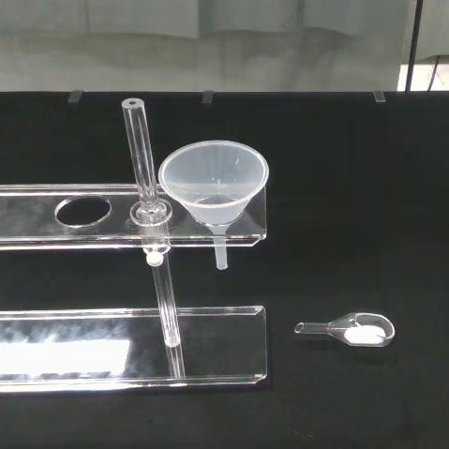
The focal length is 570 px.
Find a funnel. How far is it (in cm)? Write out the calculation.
Pixel: (213, 182)
Edges: (191, 215), (266, 163)
Span in pixels = sqrt((266 - 191)**2 + (215 - 163)**2) = 91 px
Real span ~ 7.4 cm
Distance = focal length * real span / span in pixels = 570 * 7.4 / 91 = 46.4 cm
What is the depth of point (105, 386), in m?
0.57
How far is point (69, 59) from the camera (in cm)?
120.2
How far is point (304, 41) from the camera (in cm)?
118.1
